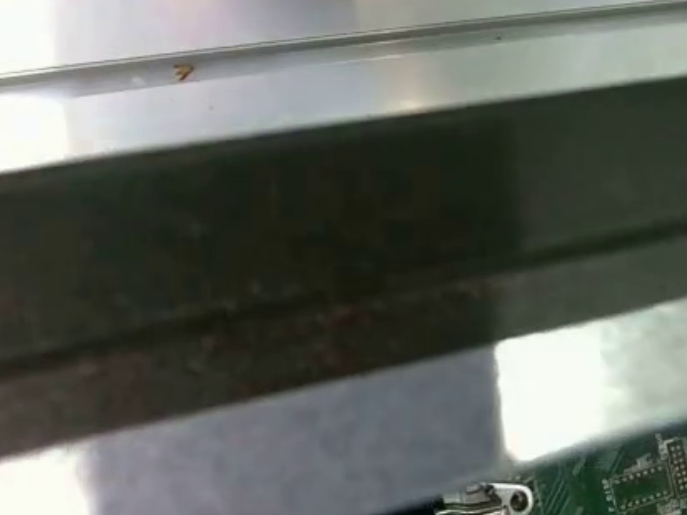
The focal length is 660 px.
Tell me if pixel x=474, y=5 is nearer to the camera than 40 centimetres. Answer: Yep.
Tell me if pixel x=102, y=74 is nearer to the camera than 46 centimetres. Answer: Yep.
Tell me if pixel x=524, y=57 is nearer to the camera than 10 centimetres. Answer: Nope.
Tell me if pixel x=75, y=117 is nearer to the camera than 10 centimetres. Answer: Nope.
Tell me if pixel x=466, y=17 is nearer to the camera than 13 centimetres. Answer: Nope.
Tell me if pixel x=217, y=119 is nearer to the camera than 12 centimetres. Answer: Nope.
